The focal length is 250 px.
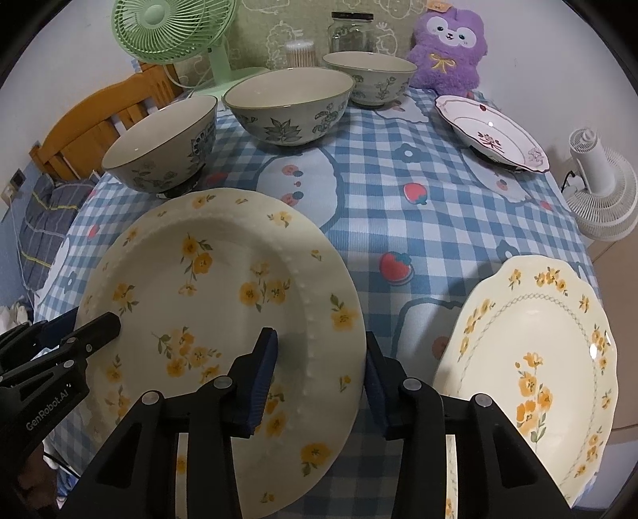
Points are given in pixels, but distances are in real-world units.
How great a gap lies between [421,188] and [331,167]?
0.084 m

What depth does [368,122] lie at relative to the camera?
0.251 metres

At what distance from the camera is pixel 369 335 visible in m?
0.105

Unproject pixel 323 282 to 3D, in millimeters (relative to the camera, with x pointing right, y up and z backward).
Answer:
(3, -4, -116)

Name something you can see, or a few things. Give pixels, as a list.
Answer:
- purple plush toy [447, 44]
- green desk fan [171, 27]

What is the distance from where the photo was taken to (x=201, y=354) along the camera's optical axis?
5.04 inches

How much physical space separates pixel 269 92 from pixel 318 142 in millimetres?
84

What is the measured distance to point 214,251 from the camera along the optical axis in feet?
0.483

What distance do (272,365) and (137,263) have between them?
0.123m

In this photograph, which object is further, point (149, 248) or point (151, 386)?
point (149, 248)

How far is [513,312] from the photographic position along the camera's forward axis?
5.03 inches

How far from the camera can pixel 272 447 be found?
8.3 cm

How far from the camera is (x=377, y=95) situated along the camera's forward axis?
0.238 meters

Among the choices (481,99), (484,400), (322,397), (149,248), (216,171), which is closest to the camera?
(484,400)

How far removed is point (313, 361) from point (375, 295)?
7.1 centimetres

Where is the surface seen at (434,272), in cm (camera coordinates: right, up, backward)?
(8.2, 0.1, -15.9)

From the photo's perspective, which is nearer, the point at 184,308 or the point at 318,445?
the point at 318,445

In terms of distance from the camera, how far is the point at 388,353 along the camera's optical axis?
137mm
